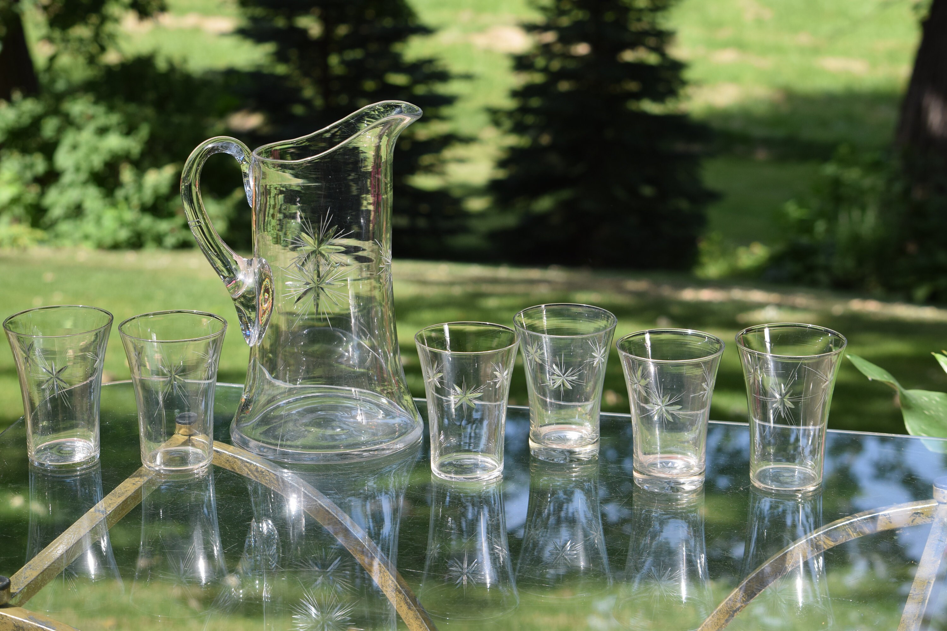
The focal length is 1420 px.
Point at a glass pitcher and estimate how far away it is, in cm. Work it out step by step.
Pixel: (314, 289)
Edge pixels: (309, 135), (326, 459)
Size in pixels = sqrt((326 - 309)^2 + (459 - 135)^2) = 324 px
Real size ≈ 21.1 cm
Depth = focal length * real size / size in pixels = 1420 * 21.1 / 324 = 92.5 cm
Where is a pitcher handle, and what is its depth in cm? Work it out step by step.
Pixel: (217, 250)
Edge pixels: (200, 144), (259, 340)
Size in pixels = sqrt((259 - 200)^2 + (340 - 144)^2) = 205 px
Real size ≈ 13.2 cm
Depth = focal length * real size / size in pixels = 1420 * 13.2 / 205 = 91.4 cm
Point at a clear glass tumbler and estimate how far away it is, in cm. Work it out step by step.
Pixel: (788, 401)
Edge pixels: (784, 490), (792, 323)
Size in pixels = sqrt((792 - 784)^2 + (490 - 323)^2) = 167 px
Real size ≈ 10.4 cm
Depth = focal length * real size / size in pixels = 1420 * 10.4 / 167 = 88.4 cm
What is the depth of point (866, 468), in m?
0.938
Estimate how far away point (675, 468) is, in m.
0.894
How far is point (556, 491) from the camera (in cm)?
89.7
